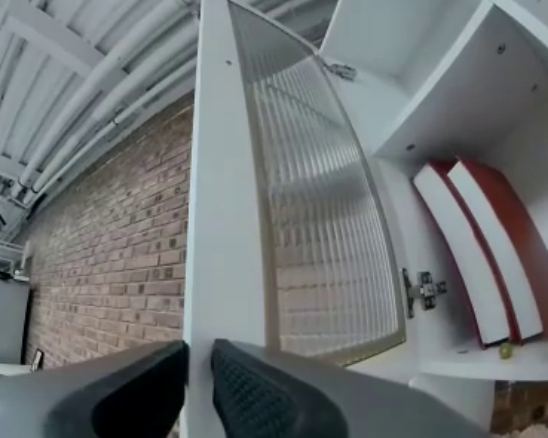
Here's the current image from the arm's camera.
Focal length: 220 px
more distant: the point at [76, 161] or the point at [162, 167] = The point at [76, 161]
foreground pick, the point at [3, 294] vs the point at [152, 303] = The point at [152, 303]
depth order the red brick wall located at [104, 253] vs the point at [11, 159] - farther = The point at [11, 159]
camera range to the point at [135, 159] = 113.5 centimetres
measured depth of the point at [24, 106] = 102.1 centimetres
